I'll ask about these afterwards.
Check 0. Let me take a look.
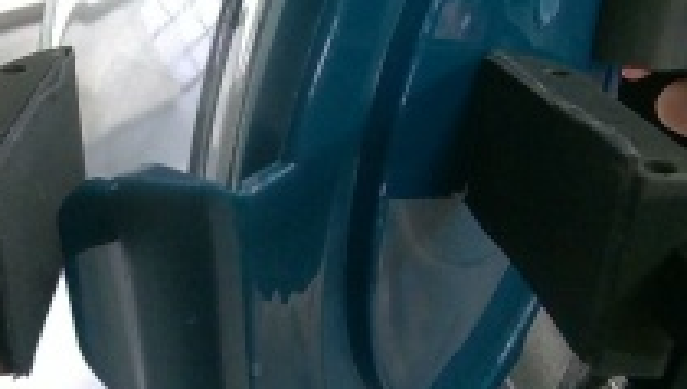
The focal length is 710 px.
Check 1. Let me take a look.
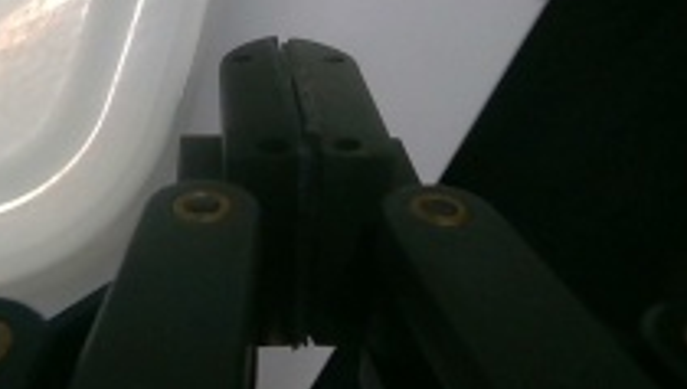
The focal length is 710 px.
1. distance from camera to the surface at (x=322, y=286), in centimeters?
approx. 8.9 centimeters
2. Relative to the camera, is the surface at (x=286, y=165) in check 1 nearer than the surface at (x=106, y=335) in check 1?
nope
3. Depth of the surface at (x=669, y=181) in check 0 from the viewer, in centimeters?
approx. 8.0 centimeters
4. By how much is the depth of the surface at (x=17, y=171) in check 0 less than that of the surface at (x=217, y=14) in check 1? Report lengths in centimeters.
7.8 centimeters
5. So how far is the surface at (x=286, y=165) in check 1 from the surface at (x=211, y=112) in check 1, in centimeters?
approx. 7.2 centimeters
